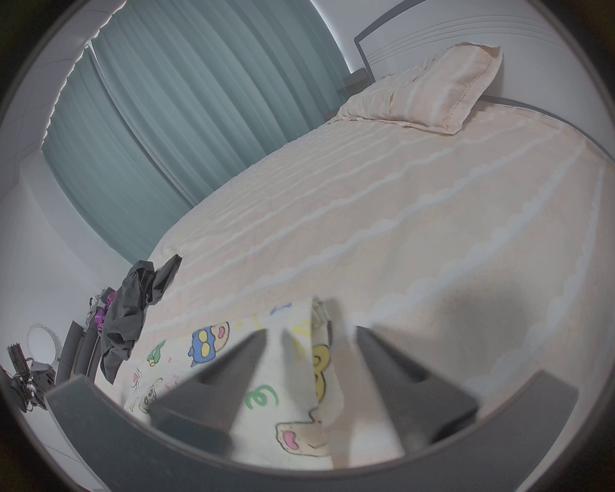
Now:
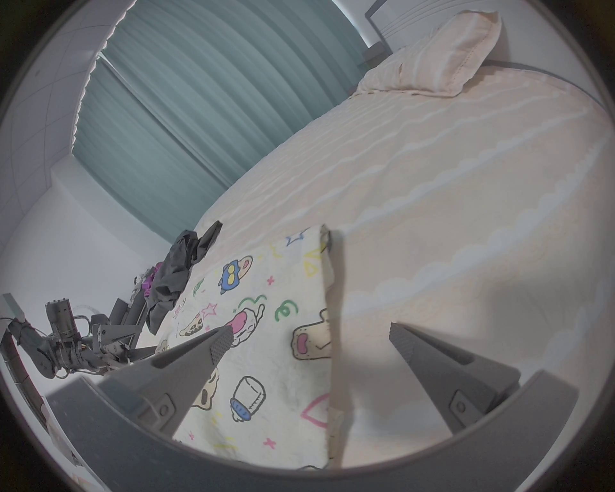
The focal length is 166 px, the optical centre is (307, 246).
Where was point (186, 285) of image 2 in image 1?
[140, 333]
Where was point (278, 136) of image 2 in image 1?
[250, 156]
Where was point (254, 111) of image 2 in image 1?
[228, 128]
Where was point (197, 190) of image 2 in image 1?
[159, 206]
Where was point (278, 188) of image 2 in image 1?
[250, 226]
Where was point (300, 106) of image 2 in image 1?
[276, 127]
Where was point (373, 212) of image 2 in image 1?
[398, 301]
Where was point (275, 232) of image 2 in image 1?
[250, 299]
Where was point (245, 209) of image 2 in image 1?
[209, 244]
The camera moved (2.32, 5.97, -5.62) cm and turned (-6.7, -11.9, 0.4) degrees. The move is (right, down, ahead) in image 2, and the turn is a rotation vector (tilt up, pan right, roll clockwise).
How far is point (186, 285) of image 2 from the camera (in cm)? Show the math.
Match in image 1: (140, 333)
Lens distortion: too large to triangulate
Estimated depth ≈ 42.5 cm
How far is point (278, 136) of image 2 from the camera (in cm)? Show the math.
Match in image 1: (250, 156)
Lens distortion: too large to triangulate
Estimated depth ≈ 126.4 cm
